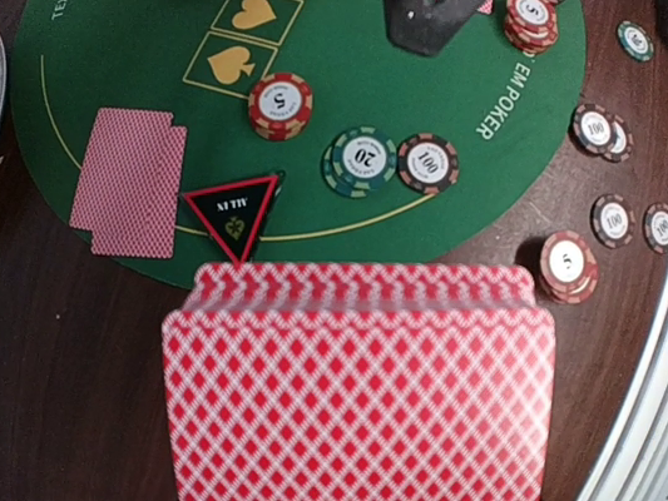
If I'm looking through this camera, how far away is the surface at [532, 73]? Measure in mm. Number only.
267
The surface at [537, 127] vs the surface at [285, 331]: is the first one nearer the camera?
nope
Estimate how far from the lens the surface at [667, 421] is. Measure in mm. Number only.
248
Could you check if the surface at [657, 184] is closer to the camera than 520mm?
yep
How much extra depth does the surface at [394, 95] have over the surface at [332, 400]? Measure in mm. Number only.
204
